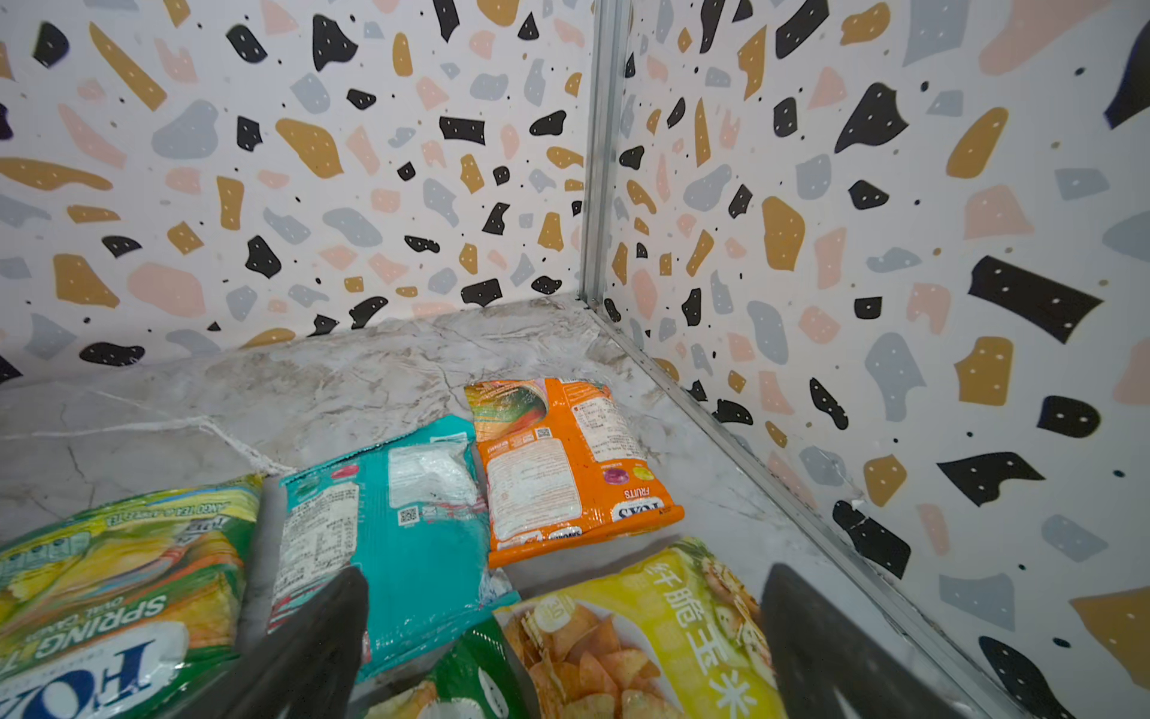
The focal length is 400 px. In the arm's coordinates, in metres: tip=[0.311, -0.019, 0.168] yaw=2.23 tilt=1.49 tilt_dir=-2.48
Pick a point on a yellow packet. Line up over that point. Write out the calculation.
Yellow packet: at (653, 629)
Going straight down, the gripper lands: below the image
Offset right in the image ≈ 0.042 m
Offset up in the image ≈ 0.042 m
Image right, in the arm's axes = (cos(yaw), sin(yaw)) = (cos(2.23), sin(2.23)) = (-0.612, 0.790)
Image up, in the arm's axes = (-sin(yaw), cos(yaw)) = (-0.790, -0.612)
Move = offset right · image right + offset up · image up = 0.042 · (-0.612, 0.790) + 0.042 · (-0.790, -0.612) = (-0.059, 0.007) m
Goal = tip + move = (0.311, -0.019) + (-0.059, 0.007) = (0.252, -0.012) m
Length of the move = √((-0.059)² + 0.007²) = 0.059 m
Lined up to begin with (within 0.02 m)? 0.059 ≥ 0.02, so no
